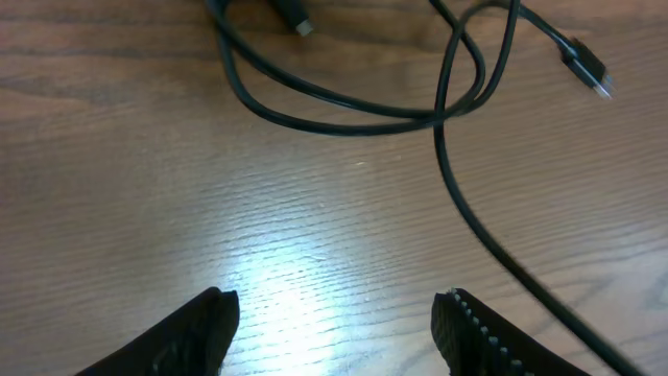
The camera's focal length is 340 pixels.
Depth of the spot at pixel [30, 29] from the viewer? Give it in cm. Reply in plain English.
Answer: The depth of the spot at pixel [30, 29] is 15.0 cm.
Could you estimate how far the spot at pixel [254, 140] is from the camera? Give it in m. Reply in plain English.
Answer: Seen from the camera, the spot at pixel [254, 140] lies at a depth of 0.181 m.
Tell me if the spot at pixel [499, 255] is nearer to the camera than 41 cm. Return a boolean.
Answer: true
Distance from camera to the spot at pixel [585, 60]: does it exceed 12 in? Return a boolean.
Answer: false
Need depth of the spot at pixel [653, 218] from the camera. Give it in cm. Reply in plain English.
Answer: Measured from the camera, the spot at pixel [653, 218] is 25.9 cm away.
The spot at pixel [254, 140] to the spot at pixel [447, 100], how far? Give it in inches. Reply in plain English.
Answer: Taking depth into account, the spot at pixel [254, 140] and the spot at pixel [447, 100] are 4.5 in apart.
